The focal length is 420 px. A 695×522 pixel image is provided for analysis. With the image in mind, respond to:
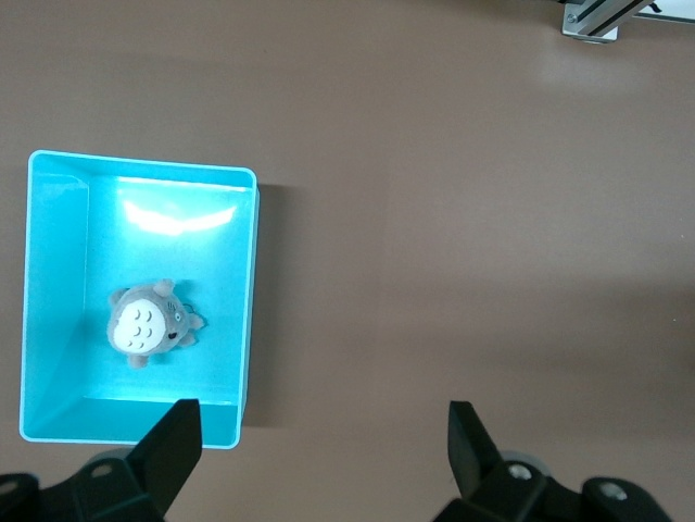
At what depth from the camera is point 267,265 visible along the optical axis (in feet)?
1.879

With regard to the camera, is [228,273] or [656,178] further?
[656,178]

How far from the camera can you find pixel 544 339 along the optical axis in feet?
2.007

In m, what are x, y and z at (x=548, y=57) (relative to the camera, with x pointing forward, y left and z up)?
(0.587, -0.278, 0.293)

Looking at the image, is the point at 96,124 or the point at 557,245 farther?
the point at 557,245

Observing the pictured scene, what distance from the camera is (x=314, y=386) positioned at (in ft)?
1.929

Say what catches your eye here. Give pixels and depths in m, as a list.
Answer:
- container (64, 272): 0.514 m
- plush (146, 322): 0.496 m

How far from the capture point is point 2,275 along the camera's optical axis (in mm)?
546

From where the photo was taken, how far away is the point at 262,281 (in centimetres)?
57.3

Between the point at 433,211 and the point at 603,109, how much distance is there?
0.288 m

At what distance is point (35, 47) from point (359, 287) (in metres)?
0.517

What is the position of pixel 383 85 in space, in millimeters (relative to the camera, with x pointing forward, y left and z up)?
(570, -45, 245)

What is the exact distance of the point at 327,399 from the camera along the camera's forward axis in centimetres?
59.1

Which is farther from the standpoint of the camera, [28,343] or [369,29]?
[369,29]

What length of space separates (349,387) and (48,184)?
17.60 inches

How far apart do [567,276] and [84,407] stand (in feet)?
2.243

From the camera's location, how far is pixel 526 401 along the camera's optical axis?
61.6 cm

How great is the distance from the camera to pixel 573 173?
0.599 metres
